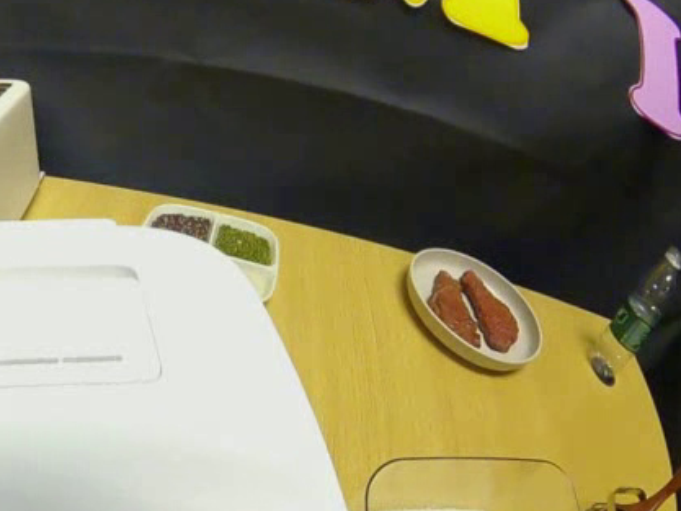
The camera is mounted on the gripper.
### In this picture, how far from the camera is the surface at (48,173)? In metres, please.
0.624 metres

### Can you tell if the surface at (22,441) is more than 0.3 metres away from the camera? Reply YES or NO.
NO

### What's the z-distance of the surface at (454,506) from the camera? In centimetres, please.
36.4 centimetres

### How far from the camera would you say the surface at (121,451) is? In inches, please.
6.1 inches

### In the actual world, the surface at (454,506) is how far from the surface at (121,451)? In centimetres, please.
30.5 centimetres

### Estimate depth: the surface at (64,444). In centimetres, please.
14.7 centimetres

